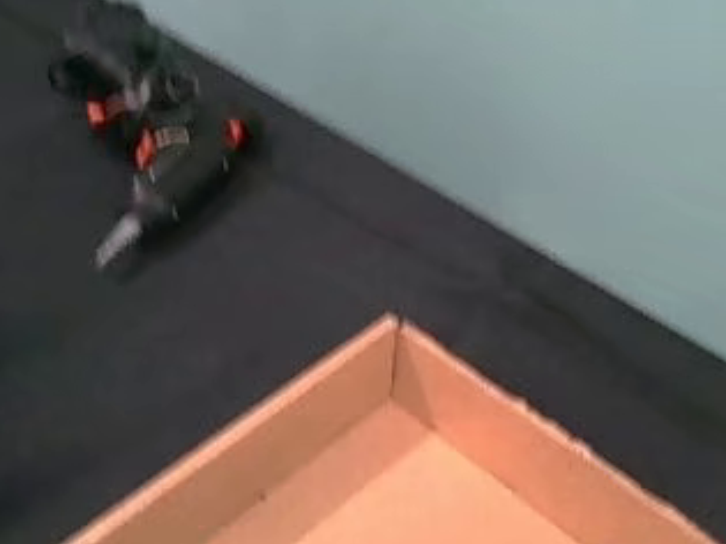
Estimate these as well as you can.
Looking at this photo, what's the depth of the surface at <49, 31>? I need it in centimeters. 54 cm
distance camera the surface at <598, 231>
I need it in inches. 29 in
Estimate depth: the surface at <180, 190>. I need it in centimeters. 41 cm
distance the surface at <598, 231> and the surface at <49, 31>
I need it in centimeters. 44 cm
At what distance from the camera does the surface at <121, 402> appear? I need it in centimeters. 34 cm
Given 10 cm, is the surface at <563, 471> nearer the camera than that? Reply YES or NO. NO
